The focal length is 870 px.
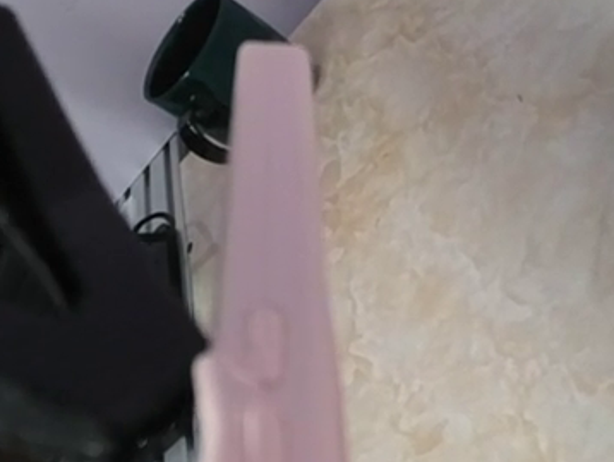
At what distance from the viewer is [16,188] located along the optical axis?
10.2 cm

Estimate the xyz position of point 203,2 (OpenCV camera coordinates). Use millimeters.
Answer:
(-69, -154, 580)

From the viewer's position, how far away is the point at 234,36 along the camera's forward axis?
54.2cm

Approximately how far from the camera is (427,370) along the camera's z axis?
0.383 m

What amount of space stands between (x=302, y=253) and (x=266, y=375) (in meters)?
0.020

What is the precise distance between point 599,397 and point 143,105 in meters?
0.511

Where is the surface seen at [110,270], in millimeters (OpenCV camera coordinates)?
(-20, 4, 88)

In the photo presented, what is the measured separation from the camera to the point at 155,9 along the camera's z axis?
0.669 m

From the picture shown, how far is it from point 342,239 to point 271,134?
36.5 centimetres

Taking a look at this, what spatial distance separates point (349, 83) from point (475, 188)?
6.64 inches

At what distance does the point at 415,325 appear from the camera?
1.317 feet

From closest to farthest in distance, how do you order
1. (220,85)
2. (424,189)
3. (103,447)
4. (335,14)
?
(103,447), (424,189), (220,85), (335,14)

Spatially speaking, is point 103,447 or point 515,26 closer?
point 103,447

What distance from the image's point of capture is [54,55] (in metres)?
0.687

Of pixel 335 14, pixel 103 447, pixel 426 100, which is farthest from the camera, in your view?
pixel 335 14

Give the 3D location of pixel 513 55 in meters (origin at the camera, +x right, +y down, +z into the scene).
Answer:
(0.105, -0.089, 0.438)

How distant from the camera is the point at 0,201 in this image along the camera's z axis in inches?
4.30

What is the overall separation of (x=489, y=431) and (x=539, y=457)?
1.12 inches

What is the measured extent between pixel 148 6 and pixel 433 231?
351mm

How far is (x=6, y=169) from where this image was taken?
105 mm

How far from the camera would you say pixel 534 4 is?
0.444m

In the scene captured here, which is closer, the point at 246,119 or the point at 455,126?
the point at 246,119

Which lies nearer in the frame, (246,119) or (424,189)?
(246,119)
